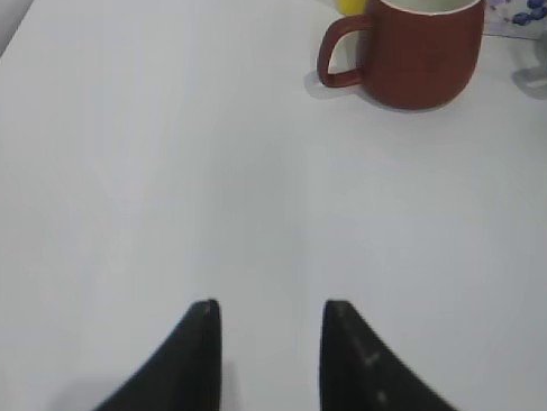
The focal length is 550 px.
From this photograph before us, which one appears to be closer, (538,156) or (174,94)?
(538,156)

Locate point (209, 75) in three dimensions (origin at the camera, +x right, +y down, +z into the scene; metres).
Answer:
(-0.054, -0.109, 0.459)

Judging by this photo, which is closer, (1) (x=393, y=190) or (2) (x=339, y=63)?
(1) (x=393, y=190)

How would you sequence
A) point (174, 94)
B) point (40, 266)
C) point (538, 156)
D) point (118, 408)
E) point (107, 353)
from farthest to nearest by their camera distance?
point (174, 94) > point (538, 156) > point (40, 266) > point (107, 353) > point (118, 408)

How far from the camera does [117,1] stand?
0.541m

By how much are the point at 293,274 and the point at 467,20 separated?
20.3 centimetres

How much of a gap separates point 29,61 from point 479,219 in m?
0.390

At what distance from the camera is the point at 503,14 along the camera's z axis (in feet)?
1.515

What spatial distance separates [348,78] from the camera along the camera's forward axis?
42.4 centimetres

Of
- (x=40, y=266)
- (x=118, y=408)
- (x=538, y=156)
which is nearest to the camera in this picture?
(x=118, y=408)

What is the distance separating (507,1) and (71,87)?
36.3cm

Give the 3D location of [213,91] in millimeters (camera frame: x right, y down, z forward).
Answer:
(-48, -93, 445)

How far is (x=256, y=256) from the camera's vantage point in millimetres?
339

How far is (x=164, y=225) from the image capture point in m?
0.358

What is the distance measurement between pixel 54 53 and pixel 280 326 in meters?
0.335

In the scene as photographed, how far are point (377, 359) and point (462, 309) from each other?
238mm

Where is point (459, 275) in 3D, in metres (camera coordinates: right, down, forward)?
(0.108, 0.040, 0.326)

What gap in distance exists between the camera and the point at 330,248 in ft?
1.119

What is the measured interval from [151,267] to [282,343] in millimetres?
94

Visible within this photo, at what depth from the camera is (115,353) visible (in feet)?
0.990

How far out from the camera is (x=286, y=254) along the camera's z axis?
0.340 meters

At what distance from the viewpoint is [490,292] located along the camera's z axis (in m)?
0.318

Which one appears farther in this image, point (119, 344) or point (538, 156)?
point (538, 156)
